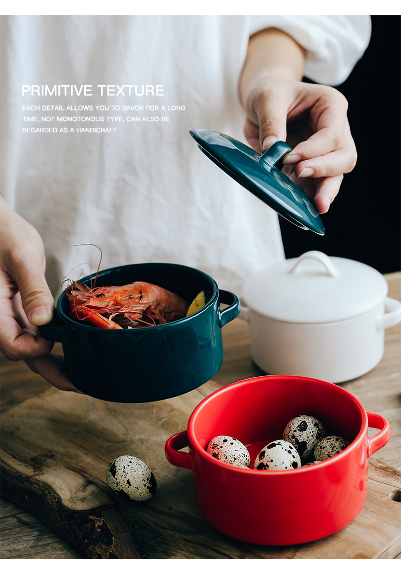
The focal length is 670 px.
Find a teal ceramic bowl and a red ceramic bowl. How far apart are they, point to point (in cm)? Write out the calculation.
Teal ceramic bowl: at (146, 346), depth ≈ 40.4 cm
Red ceramic bowl: at (278, 490), depth ≈ 36.9 cm
Gap in the image plane ≈ 10.7 cm
Depth gap = 40.4 - 36.9 = 3.5 cm
Straight-line distance = √(gap in the image plane² + depth gap²) = √(10.7² + 3.5²) = 11.3 cm
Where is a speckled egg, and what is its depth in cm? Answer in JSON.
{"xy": [131, 478], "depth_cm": 42.7}
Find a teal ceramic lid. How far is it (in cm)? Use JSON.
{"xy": [261, 176], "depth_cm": 39.4}
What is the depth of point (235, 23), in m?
0.626
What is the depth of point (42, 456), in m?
0.486
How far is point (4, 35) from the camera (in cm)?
56.2
